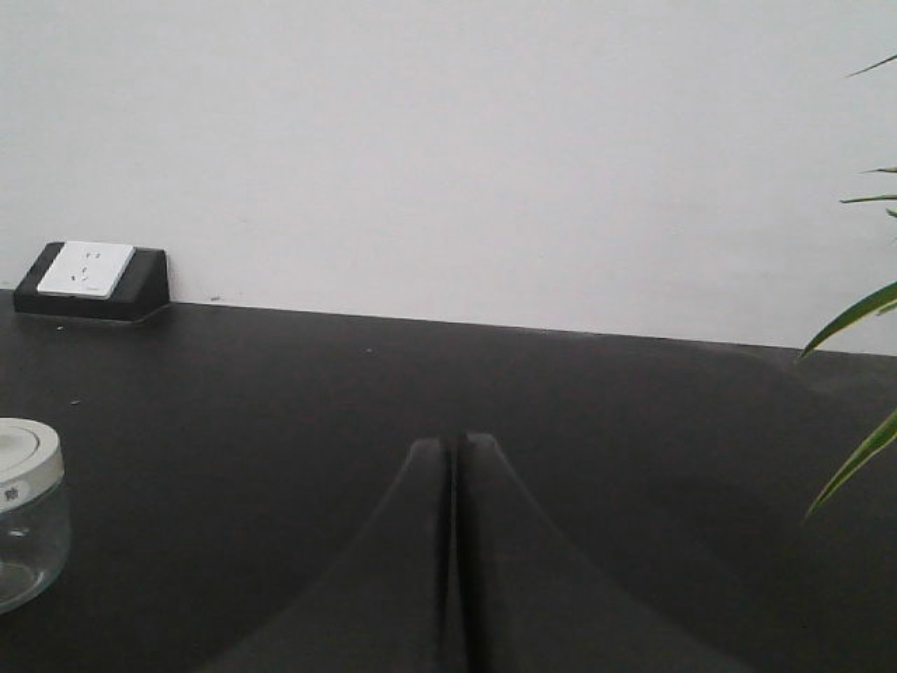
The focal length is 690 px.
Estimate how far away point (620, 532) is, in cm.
47.1
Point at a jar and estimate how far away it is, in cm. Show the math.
Pixel: (25, 513)
Edge pixels: (35, 421), (35, 596)
Size in the image = 596 − 421 = 175 px
Actual size ≈ 9.3 cm
Distance from the camera = focal length × actual size ÷ size in the image = 690 × 9.3 ÷ 175 = 36.7 cm
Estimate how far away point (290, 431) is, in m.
0.581
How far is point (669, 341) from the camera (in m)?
0.864
